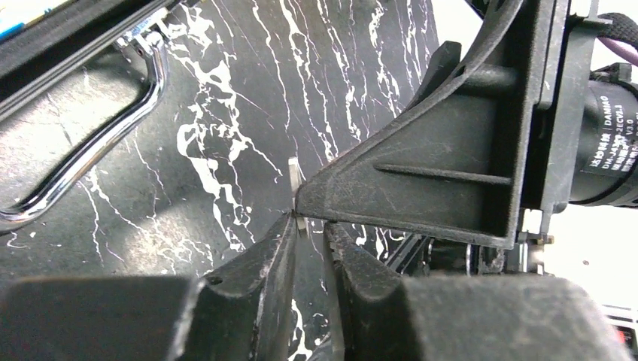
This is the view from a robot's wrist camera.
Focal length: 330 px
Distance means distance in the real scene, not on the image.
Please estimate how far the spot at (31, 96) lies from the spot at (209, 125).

10.4 cm.

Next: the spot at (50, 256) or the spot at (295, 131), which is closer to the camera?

The spot at (50, 256).

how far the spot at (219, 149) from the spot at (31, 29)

11.3 cm.

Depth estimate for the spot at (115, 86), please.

17.5 cm.

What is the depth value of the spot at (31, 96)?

12.2 cm.

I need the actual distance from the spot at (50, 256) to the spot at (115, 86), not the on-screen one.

9.1 cm.

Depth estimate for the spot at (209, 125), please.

21.8 cm.

